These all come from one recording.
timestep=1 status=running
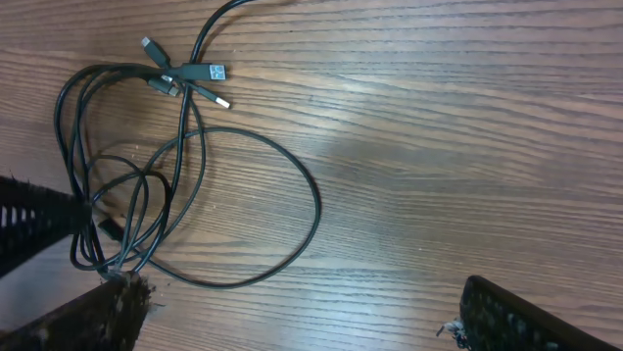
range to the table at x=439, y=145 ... 10 inches.
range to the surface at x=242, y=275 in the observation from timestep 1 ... 13 inches.
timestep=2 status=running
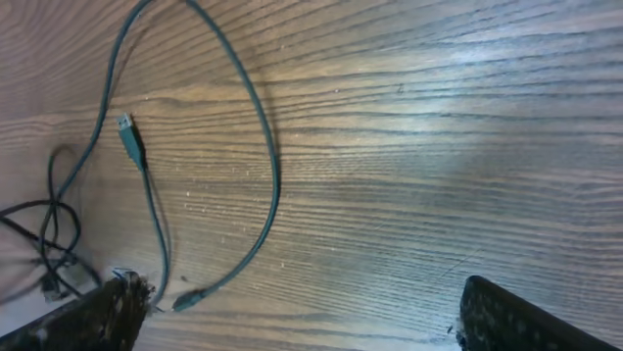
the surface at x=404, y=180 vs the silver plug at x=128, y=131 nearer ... The surface at x=404, y=180.
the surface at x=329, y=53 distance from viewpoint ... 7 inches.
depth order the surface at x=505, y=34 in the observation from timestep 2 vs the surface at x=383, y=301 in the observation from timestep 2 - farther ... The surface at x=383, y=301 in the observation from timestep 2.
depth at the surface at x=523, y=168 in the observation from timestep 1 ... 10 inches.
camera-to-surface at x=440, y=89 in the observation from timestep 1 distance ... 10 inches.
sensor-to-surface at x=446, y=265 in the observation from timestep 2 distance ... 7 inches.
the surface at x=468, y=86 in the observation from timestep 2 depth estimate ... 6 inches.
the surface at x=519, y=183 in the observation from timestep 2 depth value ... 6 inches.
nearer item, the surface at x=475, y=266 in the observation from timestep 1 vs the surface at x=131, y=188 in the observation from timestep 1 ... The surface at x=475, y=266 in the observation from timestep 1.
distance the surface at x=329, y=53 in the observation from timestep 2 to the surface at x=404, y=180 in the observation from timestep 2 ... 3 inches.
